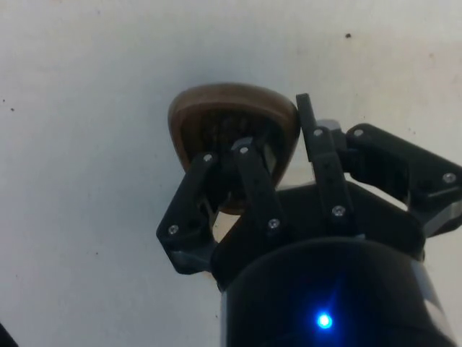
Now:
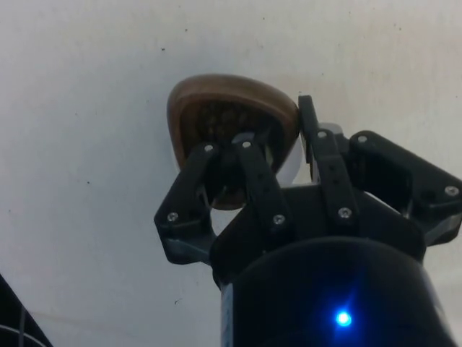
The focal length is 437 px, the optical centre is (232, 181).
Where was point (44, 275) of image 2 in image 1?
[48, 332]
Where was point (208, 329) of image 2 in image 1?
out of view
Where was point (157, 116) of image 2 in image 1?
[168, 198]
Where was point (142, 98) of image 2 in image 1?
[155, 183]
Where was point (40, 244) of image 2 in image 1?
[46, 305]
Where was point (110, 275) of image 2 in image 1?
[114, 334]
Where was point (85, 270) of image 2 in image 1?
[90, 329]
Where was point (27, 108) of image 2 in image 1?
[39, 187]
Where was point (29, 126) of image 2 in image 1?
[40, 203]
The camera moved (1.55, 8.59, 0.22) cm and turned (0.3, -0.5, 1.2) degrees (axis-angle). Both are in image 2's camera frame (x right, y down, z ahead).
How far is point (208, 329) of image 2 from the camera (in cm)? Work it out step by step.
Match in image 1: out of view, so can't triangulate
Estimated depth ≈ 64.7 cm
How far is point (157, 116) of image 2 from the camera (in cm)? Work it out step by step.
Match in image 1: (168, 198)
Lens distortion: small
Corrected for the turn = (168, 198) rotated by (-0.3, 0.5, -1.2) degrees = (172, 202)
Shift in y = 202 - 116 = 86 px
Pixels from centre = 202 - 181 = 21 px
Depth = (focal length × move down - pixels from centre × move ahead) / shift = (437 × 8.59 - 21 × 0.22) / 86 = (3753.83 - 4.62) / 86 = 3749.21 / 86 = 43.6 cm
